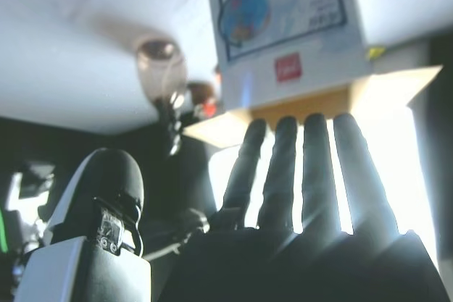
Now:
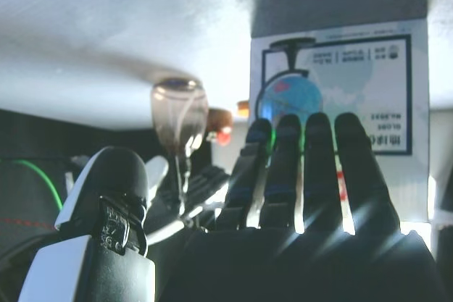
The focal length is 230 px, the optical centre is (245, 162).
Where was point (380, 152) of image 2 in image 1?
[322, 29]
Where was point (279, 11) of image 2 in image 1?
out of view
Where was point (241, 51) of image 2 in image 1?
out of view
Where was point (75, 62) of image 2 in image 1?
[67, 34]
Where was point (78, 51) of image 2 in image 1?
[68, 19]
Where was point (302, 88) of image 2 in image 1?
[252, 1]
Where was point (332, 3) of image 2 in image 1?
out of view
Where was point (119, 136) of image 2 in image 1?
[117, 140]
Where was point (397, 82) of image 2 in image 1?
out of view
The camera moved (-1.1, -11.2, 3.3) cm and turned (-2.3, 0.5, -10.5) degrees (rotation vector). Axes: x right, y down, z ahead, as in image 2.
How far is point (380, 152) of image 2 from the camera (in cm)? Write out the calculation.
In image 1: (322, 29)
Lens distortion: small
Without the rotation = (322, 29) rotated by (2.3, -0.5, 10.5) degrees = (346, 34)
Shift in y = 34 - 152 = -118 px
Pixels from centre = 34 - 162 = -128 px
Depth = (focal length * move down - pixels from centre * move ahead) / shift = (230 * (-11.2) - (-128) * 3.3) / (-118) = (-2576 - (-422.4)) / (-118) = -2153.6 / (-118) = 18.3 cm
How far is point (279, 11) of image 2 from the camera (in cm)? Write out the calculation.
In image 1: out of view, so can't triangulate
Estimated depth ~ 17.2 cm
